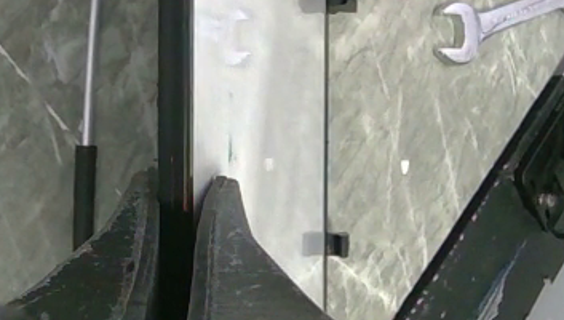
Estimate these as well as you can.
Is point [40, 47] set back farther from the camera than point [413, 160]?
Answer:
no
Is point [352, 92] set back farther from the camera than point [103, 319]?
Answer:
yes
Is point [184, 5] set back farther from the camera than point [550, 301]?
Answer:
no
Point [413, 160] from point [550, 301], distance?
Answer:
221 millimeters
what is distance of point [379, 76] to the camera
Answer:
477 millimeters
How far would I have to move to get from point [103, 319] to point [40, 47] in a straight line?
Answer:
273 millimeters
